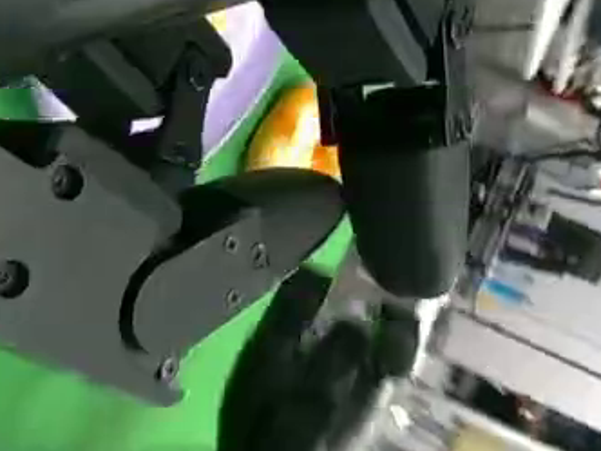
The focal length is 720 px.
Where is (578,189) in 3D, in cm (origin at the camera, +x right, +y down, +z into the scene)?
(121.9, -15.8, 304.0)

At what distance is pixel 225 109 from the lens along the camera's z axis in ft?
1.26

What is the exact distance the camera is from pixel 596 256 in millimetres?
3245

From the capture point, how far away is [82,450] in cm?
44.5

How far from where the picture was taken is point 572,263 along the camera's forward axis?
332.0cm

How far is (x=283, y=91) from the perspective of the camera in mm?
478

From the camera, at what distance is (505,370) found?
3514 millimetres

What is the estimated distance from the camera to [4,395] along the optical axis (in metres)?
0.35

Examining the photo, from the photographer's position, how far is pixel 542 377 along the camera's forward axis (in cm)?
347.9

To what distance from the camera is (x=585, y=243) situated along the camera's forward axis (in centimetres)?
326.9
